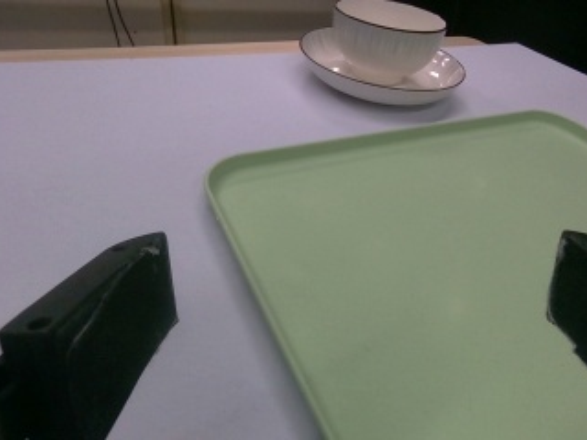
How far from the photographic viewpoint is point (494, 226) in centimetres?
26.3

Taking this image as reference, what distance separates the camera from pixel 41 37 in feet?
4.198

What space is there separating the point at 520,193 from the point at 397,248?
13.3cm

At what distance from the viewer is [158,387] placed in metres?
0.164

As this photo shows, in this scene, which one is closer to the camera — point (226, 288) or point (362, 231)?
point (226, 288)

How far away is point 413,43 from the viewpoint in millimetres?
358

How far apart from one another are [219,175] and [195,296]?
0.092 meters

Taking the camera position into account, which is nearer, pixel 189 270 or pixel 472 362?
pixel 472 362

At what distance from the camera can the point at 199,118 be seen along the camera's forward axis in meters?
0.334

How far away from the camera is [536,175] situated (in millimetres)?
320

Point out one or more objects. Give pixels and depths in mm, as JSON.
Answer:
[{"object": "bowl", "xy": [389, 33], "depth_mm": 354}]

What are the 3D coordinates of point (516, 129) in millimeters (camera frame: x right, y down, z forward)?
(222, -91, 380)

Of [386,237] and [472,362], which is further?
[386,237]

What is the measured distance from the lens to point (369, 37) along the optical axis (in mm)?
361

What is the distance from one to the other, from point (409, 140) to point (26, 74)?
1.103 ft

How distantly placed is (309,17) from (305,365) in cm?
171.4

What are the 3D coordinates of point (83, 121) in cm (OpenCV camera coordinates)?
(-15.8, -7.4, 30.9)

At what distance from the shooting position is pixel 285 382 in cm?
17.1
